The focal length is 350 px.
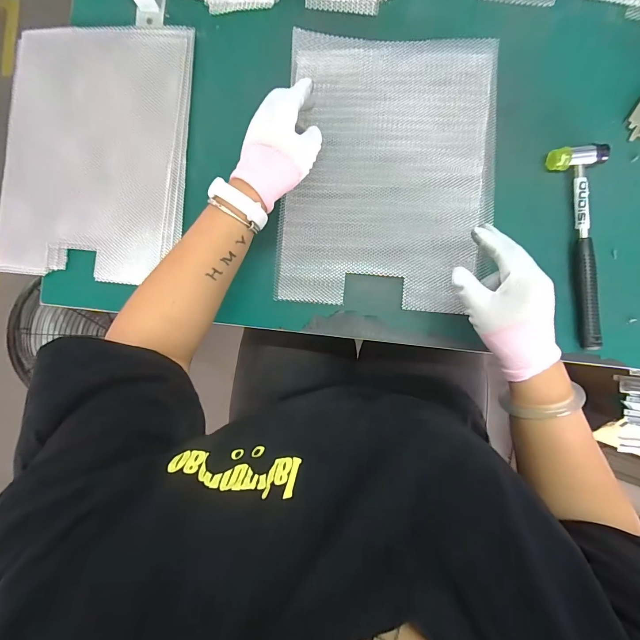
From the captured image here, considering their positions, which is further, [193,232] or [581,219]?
[581,219]

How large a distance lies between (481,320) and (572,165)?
9.40 inches

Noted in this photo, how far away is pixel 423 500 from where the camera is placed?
0.248 metres

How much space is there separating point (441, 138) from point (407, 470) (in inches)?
14.91

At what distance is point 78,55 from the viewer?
461 mm

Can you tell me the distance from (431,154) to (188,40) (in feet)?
1.178

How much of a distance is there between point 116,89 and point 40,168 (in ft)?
0.493

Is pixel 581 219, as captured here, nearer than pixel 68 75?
Yes

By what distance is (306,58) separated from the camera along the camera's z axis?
418 mm

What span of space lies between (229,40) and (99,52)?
17.3 cm

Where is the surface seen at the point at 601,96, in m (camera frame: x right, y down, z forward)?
(0.347, -0.275, 0.425)

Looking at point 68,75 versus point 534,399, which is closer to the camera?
point 534,399

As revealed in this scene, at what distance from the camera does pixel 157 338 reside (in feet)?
1.158

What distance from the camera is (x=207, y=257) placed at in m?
0.363

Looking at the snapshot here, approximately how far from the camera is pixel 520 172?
1.489ft

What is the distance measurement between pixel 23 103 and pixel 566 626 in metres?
0.760

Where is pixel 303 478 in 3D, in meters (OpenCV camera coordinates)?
(-0.012, 0.112, 0.244)

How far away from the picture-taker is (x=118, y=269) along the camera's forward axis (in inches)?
18.51

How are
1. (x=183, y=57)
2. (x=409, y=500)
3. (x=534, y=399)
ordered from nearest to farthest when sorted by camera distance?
1. (x=409, y=500)
2. (x=534, y=399)
3. (x=183, y=57)

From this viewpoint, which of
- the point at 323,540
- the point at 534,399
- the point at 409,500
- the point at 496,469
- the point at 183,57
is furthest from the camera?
the point at 183,57

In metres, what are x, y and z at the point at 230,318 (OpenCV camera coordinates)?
(-0.115, -0.001, 0.441)

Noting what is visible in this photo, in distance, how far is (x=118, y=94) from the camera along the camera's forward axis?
47.6 cm

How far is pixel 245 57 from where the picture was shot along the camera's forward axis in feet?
1.562
